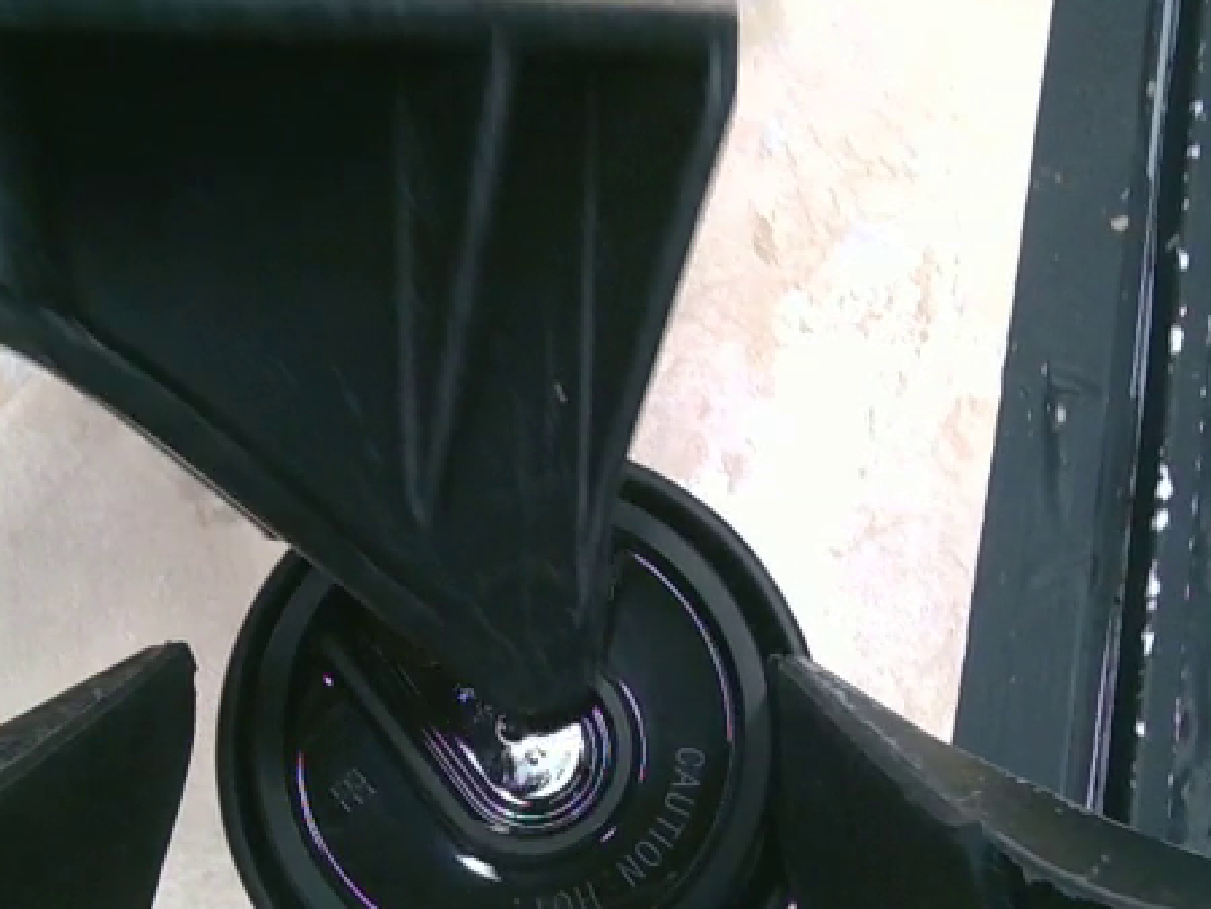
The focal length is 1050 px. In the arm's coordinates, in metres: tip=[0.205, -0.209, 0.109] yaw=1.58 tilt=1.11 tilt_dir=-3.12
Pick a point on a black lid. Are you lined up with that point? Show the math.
Black lid: pixel (655, 851)
Where the gripper would land if it went straight down: (475, 681)
Error right in the image ≈ 0.024 m
Error up in the image ≈ -0.022 m
Image right, in the arm's axes = (cos(yaw), sin(yaw)) = (cos(1.58), sin(1.58)) = (-0.009, 1.000)
Image up, in the arm's axes = (-sin(yaw), cos(yaw)) = (-1.000, -0.009)
Move = error right · image right + error up · image up = 0.024 · (-0.009, 1.000) + (-0.022) · (-1.000, -0.009) = (0.022, 0.024) m
New position = tip + move = (0.205, -0.209) + (0.022, 0.024) = (0.227, -0.185) m
Distance to move = √(0.022² + 0.024²) = 0.033 m
Lined up (within 0.02 m)? 0.033 ≥ 0.02, so no
